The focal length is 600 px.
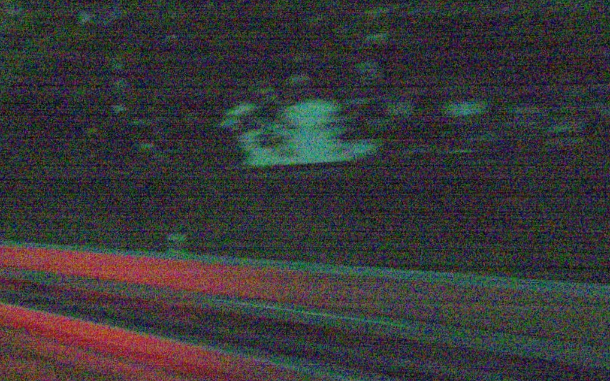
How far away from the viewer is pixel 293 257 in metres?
19.3

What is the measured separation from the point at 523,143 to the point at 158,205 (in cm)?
1517

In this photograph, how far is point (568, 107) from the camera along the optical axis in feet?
52.3

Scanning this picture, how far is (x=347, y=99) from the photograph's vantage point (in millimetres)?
19284

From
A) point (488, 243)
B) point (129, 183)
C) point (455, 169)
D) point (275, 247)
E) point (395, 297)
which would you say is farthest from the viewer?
point (129, 183)

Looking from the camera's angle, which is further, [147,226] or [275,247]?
[147,226]

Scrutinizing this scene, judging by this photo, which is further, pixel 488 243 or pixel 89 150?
pixel 89 150

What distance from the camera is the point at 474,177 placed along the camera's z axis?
1733cm

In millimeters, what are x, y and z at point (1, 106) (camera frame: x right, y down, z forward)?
(-15949, -4284, 30138)

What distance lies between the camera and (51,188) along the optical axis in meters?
30.3

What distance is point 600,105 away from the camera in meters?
15.3

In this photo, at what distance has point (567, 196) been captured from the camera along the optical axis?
15.8 meters

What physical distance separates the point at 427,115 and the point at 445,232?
11.3 ft

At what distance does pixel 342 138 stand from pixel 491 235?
18.9ft

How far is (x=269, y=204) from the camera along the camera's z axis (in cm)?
2345

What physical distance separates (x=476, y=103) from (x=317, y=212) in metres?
6.34

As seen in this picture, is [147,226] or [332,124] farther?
[147,226]

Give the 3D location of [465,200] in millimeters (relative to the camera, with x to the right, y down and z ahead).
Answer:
(4456, 275, 17264)

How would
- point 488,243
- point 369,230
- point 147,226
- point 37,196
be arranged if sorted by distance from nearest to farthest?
point 488,243, point 369,230, point 147,226, point 37,196

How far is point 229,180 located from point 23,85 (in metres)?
9.79

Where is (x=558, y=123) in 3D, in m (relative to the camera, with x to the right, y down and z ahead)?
(6.43, -1.67, 15.98)

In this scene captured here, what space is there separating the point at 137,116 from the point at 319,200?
939 centimetres

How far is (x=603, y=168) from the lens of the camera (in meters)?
15.5
